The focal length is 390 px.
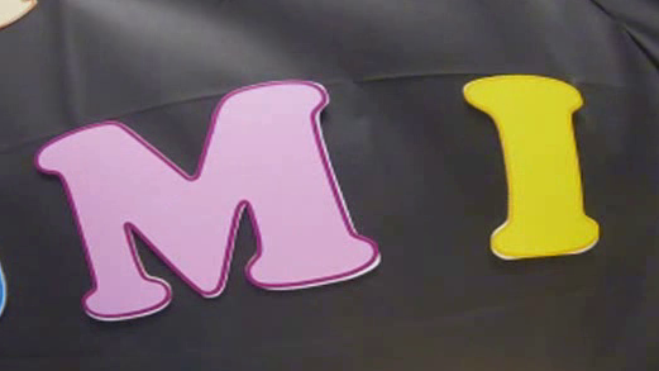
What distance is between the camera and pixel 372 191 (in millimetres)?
415

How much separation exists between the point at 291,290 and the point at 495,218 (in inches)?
10.84

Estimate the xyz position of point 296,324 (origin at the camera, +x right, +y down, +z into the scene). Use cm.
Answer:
(-3.6, 18.4, 42.2)

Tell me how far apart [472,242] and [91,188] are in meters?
0.45

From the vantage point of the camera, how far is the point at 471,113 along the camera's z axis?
1.397ft

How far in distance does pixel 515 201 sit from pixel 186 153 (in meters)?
0.39

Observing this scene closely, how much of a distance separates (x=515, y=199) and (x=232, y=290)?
1.237 ft

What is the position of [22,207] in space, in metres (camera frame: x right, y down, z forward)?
(-0.353, 0.002, 0.346)

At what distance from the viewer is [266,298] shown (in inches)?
16.20

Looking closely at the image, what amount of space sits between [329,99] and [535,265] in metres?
0.36

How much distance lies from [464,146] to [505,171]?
68 mm

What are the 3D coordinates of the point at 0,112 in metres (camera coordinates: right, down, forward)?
(-0.374, -0.146, 0.331)

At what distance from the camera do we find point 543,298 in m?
0.47

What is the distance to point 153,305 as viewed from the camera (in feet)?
1.28

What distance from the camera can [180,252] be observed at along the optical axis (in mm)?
387

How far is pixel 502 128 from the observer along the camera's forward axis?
0.43 m

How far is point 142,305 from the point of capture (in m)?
0.39

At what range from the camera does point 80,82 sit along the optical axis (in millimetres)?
351
